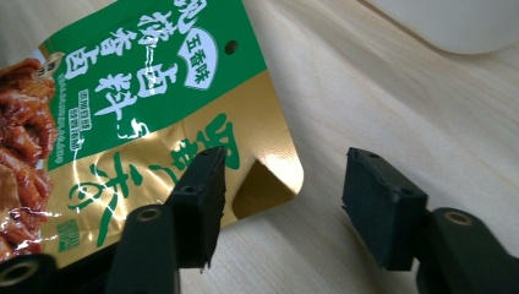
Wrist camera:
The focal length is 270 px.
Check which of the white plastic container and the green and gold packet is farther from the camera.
The green and gold packet

